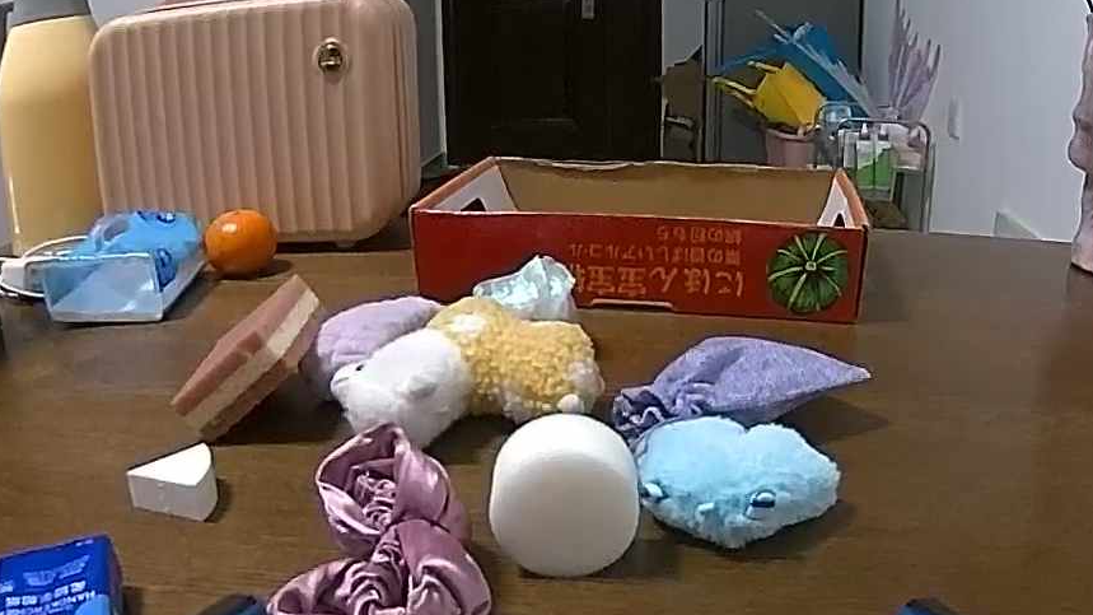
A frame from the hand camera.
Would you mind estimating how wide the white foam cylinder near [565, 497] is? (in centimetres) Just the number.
5.8
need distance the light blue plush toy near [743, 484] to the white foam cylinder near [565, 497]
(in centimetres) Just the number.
7.7
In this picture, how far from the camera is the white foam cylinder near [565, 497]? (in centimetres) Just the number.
36.3
